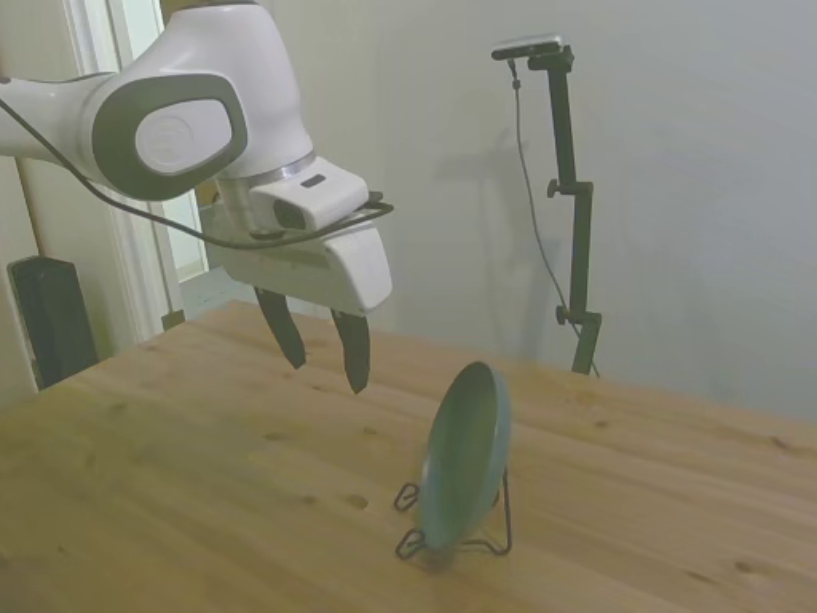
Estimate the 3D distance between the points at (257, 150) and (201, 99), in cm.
6.8
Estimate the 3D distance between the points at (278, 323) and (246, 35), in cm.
28.0
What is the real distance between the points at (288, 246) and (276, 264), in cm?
2.8
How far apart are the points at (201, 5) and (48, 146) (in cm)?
17.2
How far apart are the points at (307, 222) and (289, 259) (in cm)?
7.5
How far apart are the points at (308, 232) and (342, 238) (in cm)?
2.8
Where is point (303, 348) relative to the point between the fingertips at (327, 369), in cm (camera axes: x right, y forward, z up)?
-2.4, 3.1, 1.4
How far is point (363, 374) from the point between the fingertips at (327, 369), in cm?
4.9
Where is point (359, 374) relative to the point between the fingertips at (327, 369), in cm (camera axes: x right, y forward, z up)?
2.9, -4.1, 0.5
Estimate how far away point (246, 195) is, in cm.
50.0
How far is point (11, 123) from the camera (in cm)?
48.5
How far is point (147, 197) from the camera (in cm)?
44.5
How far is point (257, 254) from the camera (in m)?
0.572
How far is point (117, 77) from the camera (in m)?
0.442
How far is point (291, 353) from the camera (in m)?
0.627
